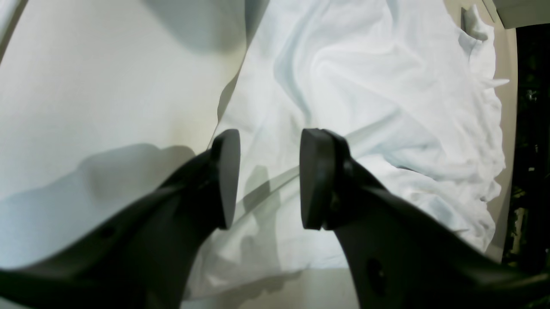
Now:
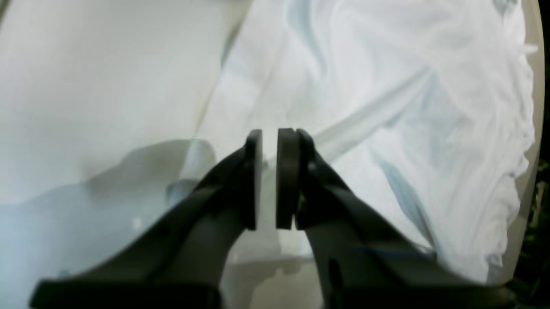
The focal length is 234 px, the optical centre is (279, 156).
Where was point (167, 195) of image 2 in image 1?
hidden
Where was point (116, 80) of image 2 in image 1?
[120, 125]
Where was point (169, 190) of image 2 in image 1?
hidden
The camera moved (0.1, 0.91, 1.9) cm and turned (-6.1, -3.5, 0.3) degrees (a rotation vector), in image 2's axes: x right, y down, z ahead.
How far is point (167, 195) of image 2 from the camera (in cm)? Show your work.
Same point in image 1: hidden, so can't triangulate
Depth by eye ~ 16.5 cm
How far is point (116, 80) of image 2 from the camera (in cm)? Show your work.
Same point in image 1: (120, 125)
Lens distortion: small
Corrected for the turn = (120, 125) rotated by (6.1, 3.5, -0.3) degrees = (137, 102)
Disparity in y = 102 - 80 = 22 px
Pixels from centre = 102 - 156 = -54 px
Depth = (focal length * move down - pixels from centre * move ahead) / disparity = (234 * 0.91 - (-54) * 1.9) / 22 = (212.94 - (-102.6)) / 22 = 315.54 / 22 = 14.3 cm
